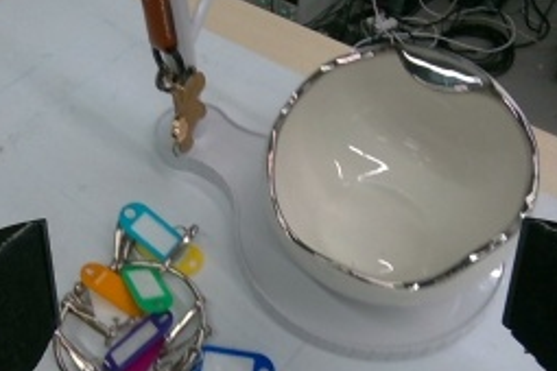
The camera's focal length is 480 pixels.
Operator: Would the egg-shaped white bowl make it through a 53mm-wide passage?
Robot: No.
